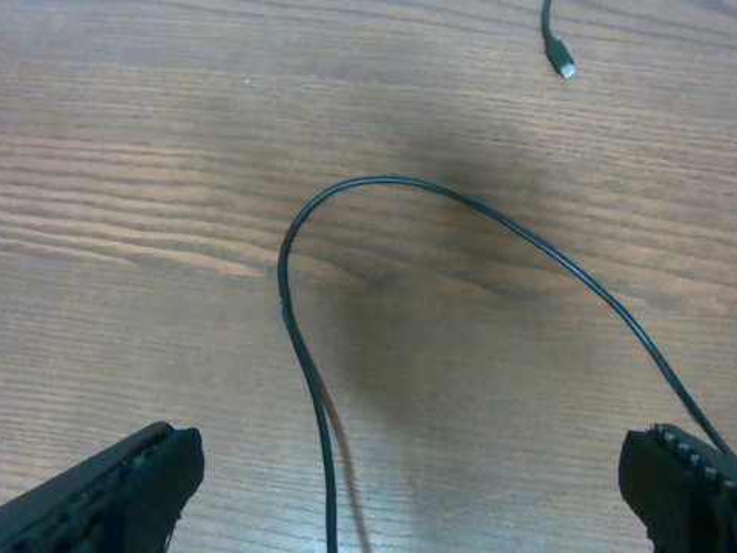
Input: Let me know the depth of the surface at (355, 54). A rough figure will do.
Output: roughly 0.34 m
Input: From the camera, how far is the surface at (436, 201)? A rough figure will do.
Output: roughly 0.30 m
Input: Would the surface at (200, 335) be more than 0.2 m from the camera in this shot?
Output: yep
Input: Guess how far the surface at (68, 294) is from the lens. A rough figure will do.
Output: roughly 0.30 m
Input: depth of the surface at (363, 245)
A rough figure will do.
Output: roughly 0.30 m
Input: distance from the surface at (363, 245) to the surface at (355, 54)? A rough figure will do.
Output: roughly 0.14 m
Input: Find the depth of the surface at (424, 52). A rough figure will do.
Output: roughly 0.34 m
